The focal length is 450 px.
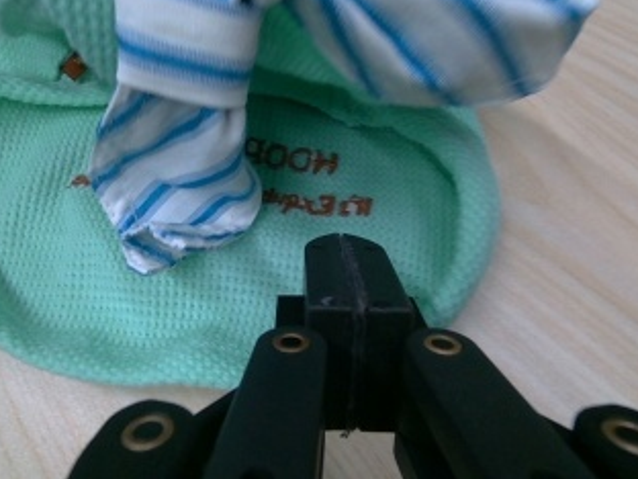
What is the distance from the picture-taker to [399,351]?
7.1cm

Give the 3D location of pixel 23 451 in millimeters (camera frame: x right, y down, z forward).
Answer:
(-77, 56, 112)

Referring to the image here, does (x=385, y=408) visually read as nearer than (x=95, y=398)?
Yes

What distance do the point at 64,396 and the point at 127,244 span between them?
4.5 cm

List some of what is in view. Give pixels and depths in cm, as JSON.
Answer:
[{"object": "green cloth", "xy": [17, 246], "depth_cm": 13.5}]

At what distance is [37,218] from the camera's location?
0.140 meters

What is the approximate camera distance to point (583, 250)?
13.3 cm

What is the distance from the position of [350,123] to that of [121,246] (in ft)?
0.269

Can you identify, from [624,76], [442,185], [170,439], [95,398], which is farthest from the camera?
[624,76]

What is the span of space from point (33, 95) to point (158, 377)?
0.344ft

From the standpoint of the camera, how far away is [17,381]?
0.119m

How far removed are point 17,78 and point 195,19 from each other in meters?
0.098

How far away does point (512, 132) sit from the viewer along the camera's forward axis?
15.0cm

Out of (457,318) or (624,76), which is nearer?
(457,318)

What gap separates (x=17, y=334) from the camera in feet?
0.402

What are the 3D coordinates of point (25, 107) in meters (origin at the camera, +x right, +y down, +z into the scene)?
(-0.104, -0.047, 0.151)

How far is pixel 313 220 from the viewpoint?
0.136 meters

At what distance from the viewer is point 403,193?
0.138m
